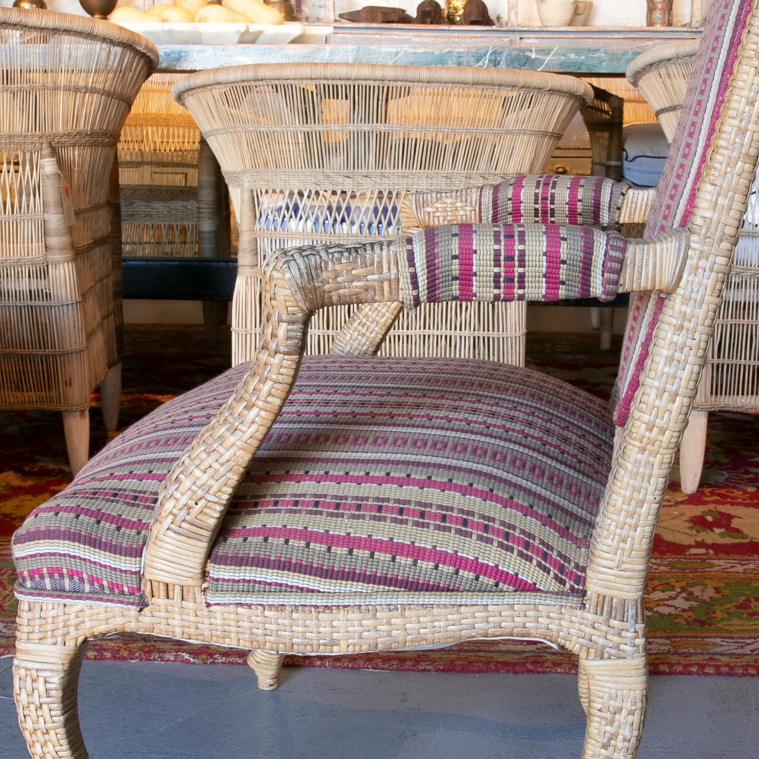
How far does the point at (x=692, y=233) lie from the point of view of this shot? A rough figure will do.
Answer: Looks like 56 inches.
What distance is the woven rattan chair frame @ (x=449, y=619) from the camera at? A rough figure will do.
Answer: The camera is 57 inches from the woven rattan chair frame @ (x=449, y=619).
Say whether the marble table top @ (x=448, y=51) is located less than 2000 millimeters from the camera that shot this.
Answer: No.
